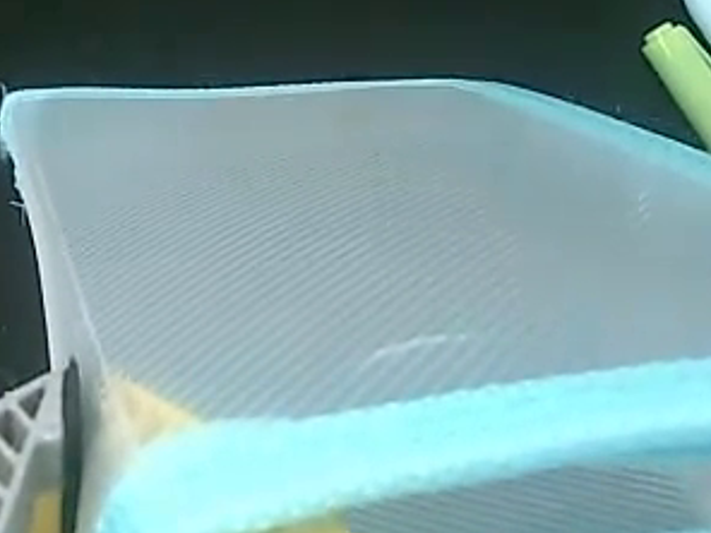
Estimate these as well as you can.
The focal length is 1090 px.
The range from the camera to the surface at (496,63) is 12.4 inches.
The z-distance from the camera to the surface at (325,32) is 12.2 inches.
The scene depth at the surface at (464,34) is 12.4 inches.
Between the surface at (260,51) and the surface at (296,526), the one lying at greater depth is the surface at (260,51).
The distance of the surface at (496,63) from the surface at (464,34) is about 0.5 inches.
The camera is separated from the surface at (3,186) by 11.6 inches.
The Euclidean distance from the surface at (296,526) to the surface at (260,51) measures 8.9 inches.
Measured point to point, the surface at (325,32) and the surface at (3,186) are 4.0 inches apart.
